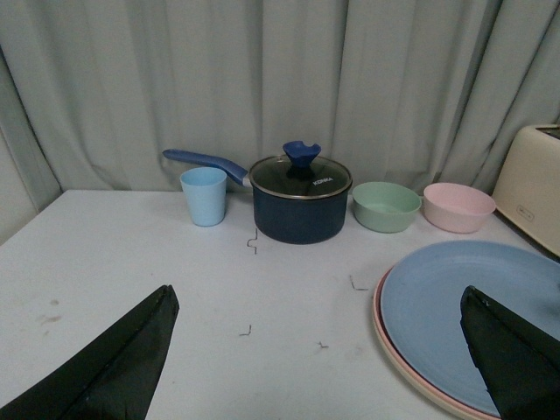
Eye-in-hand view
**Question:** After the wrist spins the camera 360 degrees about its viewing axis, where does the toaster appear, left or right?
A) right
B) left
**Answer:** A) right

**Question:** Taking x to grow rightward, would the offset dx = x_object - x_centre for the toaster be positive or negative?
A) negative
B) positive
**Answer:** B) positive

